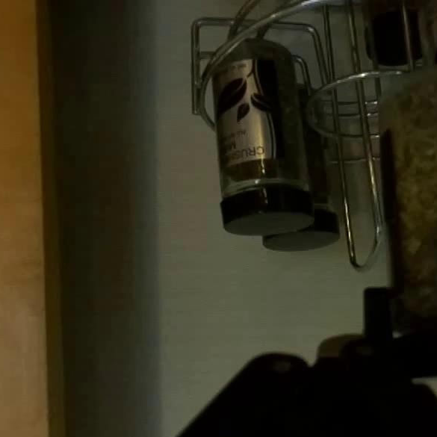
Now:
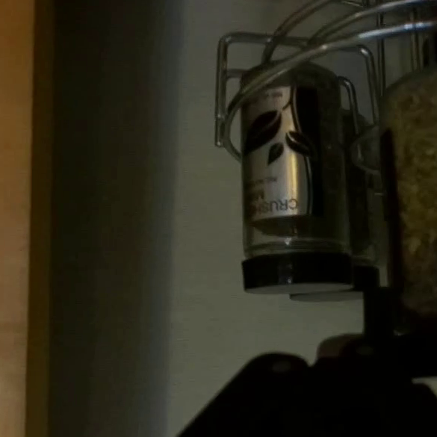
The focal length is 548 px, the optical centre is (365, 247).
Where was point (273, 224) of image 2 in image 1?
[244, 169]
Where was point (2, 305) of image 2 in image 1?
[22, 247]
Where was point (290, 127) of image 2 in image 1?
[254, 90]
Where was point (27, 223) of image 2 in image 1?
[39, 180]
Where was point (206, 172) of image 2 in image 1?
[184, 152]
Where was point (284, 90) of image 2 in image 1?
[247, 61]
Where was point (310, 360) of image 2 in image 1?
on the gripper
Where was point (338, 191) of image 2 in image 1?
[297, 142]
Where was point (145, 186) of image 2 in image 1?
[131, 166]
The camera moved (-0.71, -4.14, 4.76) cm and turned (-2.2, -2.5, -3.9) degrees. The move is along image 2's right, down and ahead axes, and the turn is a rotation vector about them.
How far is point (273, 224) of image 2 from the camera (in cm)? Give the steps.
Same point in image 1: (244, 169)
Lens distortion: small
Without the rotation = (244, 169) rotated by (2.2, 2.5, 3.9) degrees = (274, 141)
Disparity in y = 141 - 224 = -83 px
Pixels from centre = 141 - 247 = -106 px
Depth = (focal length * move down - pixels from centre * move ahead) / disparity = (548 * (-4.14) - (-106) * 4.76) / (-83) = (-2268.72 - (-504.56)) / (-83) = -1764.16 / (-83) = 21.3 cm
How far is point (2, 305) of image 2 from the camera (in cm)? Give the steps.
Same point in image 1: (22, 247)
Lens distortion: small
Without the rotation = (22, 247) rotated by (2.2, 2.5, 3.9) degrees = (55, 204)
Disparity in y = 204 - 305 = -101 px
Pixels from centre = 204 - 247 = -43 px
Depth = (focal length * move down - pixels from centre * move ahead) / disparity = (548 * (-4.14) - (-43) * 4.76) / (-101) = (-2268.72 - (-204.68)) / (-101) = -2064.04 / (-101) = 20.4 cm
